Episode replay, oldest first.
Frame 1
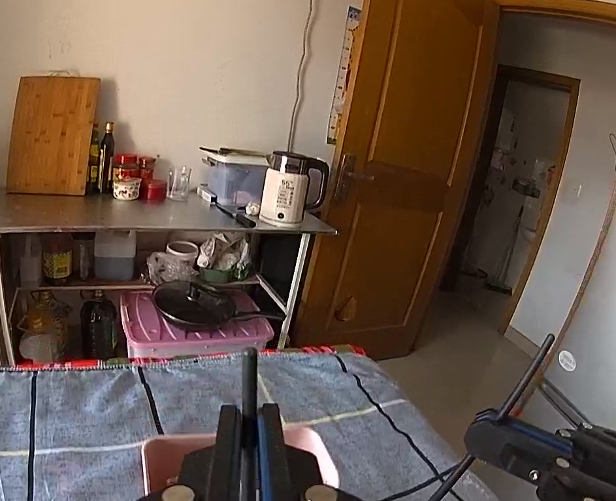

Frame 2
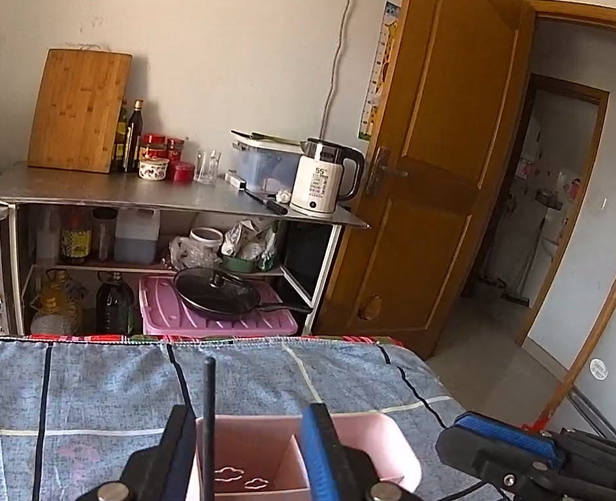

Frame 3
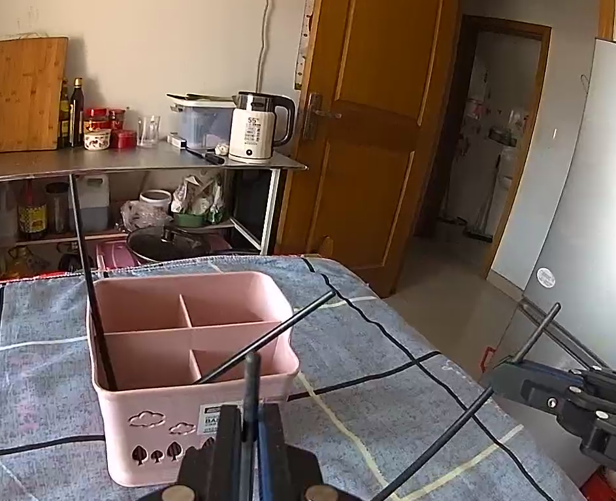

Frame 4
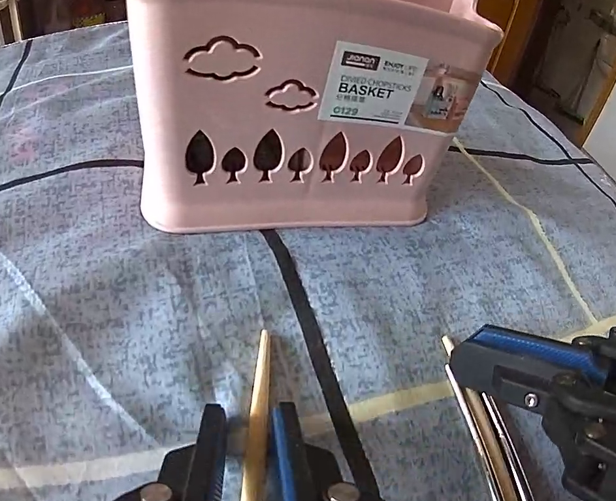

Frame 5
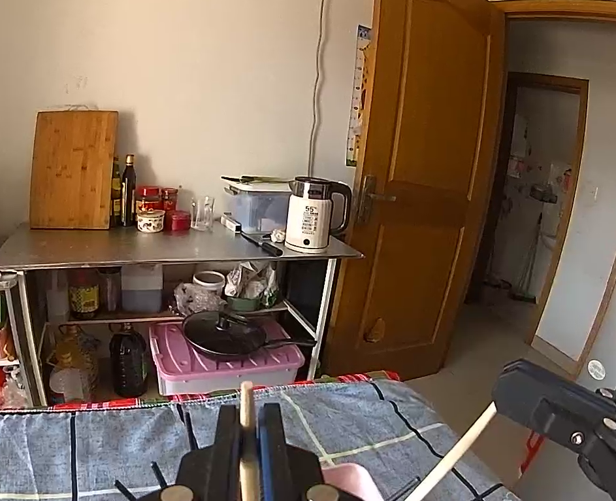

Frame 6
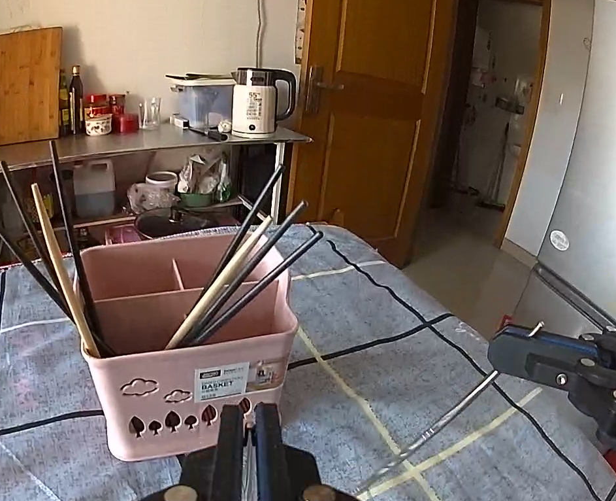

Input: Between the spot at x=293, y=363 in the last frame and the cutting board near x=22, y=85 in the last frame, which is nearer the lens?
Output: The spot at x=293, y=363 in the last frame.
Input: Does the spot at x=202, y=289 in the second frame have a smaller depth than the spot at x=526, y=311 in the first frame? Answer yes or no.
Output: Yes.
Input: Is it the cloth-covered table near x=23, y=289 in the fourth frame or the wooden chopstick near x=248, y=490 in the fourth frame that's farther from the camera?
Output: The cloth-covered table.
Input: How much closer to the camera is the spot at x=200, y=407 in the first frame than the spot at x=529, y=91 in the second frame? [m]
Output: 2.30 m.
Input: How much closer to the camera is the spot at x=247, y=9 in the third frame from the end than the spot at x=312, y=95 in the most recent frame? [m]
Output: 1.33 m.
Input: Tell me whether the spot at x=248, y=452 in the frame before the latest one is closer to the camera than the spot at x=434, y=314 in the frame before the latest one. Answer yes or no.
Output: Yes.
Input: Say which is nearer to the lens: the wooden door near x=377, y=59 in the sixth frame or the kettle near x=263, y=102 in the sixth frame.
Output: The kettle.
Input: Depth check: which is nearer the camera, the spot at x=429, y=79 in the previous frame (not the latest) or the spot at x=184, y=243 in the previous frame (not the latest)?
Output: The spot at x=184, y=243 in the previous frame (not the latest).
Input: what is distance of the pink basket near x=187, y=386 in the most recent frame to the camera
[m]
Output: 0.25 m.
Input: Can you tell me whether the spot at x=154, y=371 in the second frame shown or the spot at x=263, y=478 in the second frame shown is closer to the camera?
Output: The spot at x=263, y=478 in the second frame shown.
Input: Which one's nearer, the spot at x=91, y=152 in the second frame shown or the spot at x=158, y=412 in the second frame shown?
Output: The spot at x=158, y=412 in the second frame shown.
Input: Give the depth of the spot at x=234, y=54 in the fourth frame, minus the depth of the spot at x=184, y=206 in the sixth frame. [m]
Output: -1.42 m.
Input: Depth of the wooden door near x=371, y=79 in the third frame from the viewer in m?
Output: 1.54 m.
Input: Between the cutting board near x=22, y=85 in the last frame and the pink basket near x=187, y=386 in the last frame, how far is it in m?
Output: 1.43 m.
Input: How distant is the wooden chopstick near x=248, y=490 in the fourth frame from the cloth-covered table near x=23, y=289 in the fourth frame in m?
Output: 0.12 m.
